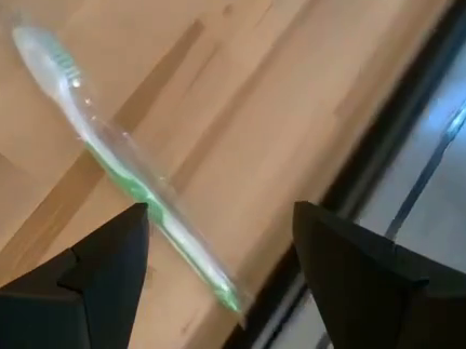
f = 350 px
**The toothbrush at (116, 176) — left of the gripper or not? True or false?**
true

**Along the gripper's pointing direction, would the toothbrush at (116, 176) lie beyond a 1 inch advance? True or false?**
true

